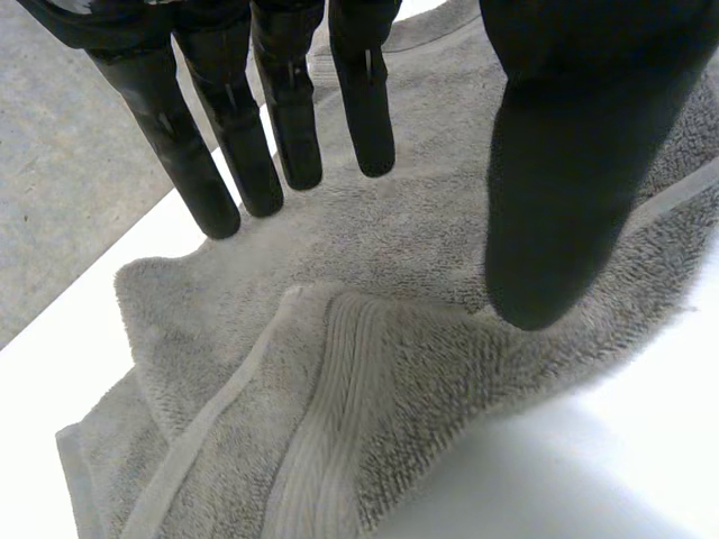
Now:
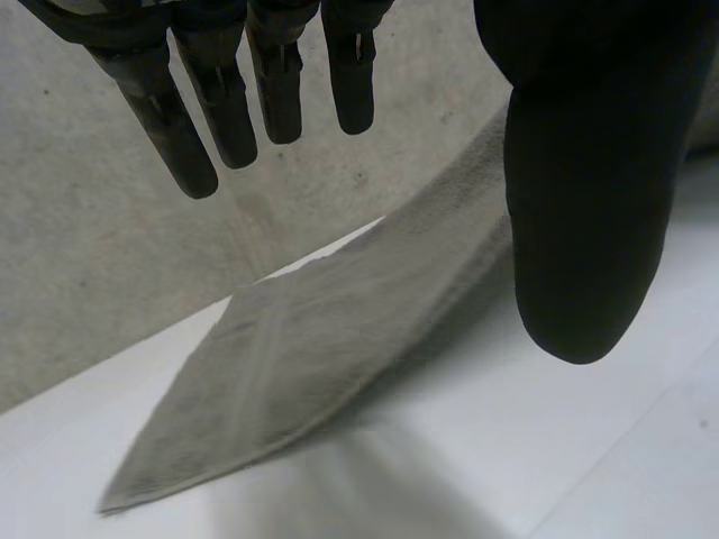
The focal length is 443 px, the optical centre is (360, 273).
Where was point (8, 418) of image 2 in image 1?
[15, 344]
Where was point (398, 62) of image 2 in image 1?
out of view
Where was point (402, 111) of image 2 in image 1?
out of view
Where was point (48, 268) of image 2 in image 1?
out of view
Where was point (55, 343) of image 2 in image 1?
[25, 275]
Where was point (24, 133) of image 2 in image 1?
out of view
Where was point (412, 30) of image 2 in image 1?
out of view
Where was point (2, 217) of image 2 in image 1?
out of view
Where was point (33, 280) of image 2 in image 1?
out of view
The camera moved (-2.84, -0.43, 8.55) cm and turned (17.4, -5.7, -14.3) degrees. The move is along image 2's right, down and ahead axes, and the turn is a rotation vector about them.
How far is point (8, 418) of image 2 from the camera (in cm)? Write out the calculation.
Same point in image 1: (15, 344)
Lens distortion: small
Corrected for the turn = (15, 344) rotated by (-17.4, 5.7, 14.3) degrees = (38, 395)
Shift in x = 38 − 8 = 30 px
Pixels from centre = 38 − 360 = -322 px
Depth = (focal length × move right − pixels from centre × move ahead) / shift = (443 × (-2.84) − (-322) × 8.55) / 30 = (-1258.12 − (-2753.1)) / 30 = 1494.98 / 30 = 49.8 cm
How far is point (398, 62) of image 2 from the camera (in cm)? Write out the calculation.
Same point in image 1: out of view, so can't triangulate
Depth ≈ 72.4 cm
